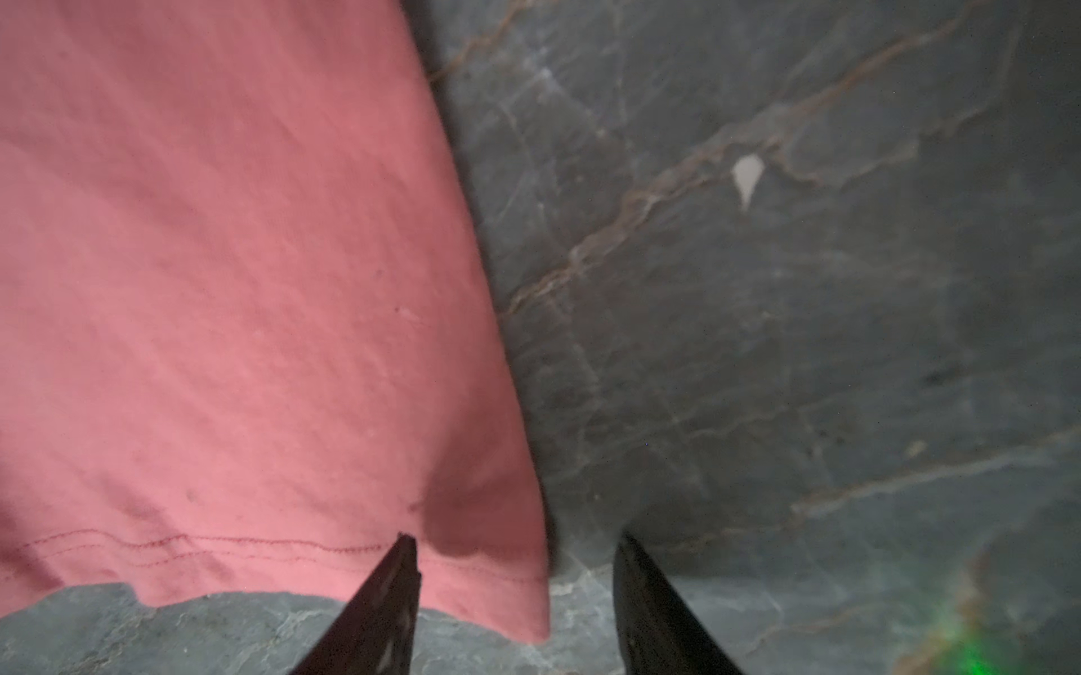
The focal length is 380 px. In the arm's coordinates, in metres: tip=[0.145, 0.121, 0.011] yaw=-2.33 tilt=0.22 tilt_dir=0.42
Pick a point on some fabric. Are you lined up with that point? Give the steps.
Fabric: at (260, 404)
Going straight down, the gripper lands at: (516, 545)
Error right in the image ≈ -0.067 m
Error up in the image ≈ 0.030 m
Image right, in the arm's axes = (cos(yaw), sin(yaw)) = (cos(-2.33), sin(-2.33)) = (-0.688, -0.725)
Image up, in the arm's axes = (-sin(yaw), cos(yaw)) = (0.725, -0.688)
Move = error right × image right + error up × image up = -0.067 × (-0.688, -0.725) + 0.030 × (0.725, -0.688) = (0.068, 0.028) m
Target = tip + move = (0.145, 0.121) + (0.068, 0.028) = (0.213, 0.149) m
Length of the move = √(0.068² + 0.028²) = 0.074 m
Lined up (within 0.02 m)? 0.074 ≥ 0.02, so no
